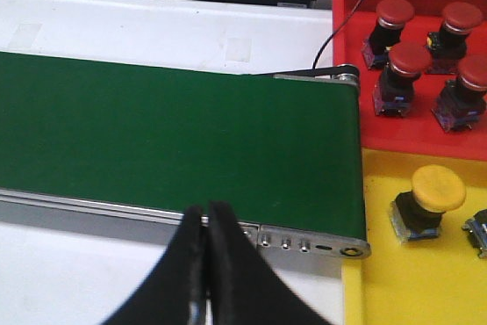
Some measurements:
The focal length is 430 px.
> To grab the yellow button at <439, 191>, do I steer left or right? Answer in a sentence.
Relative to my fingers, the yellow button at <439, 191> is on my right.
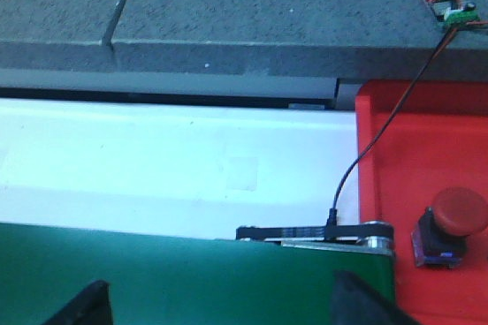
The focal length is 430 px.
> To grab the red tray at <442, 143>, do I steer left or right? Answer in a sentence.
Relative to my fingers, the red tray at <442, 143> is on my right.
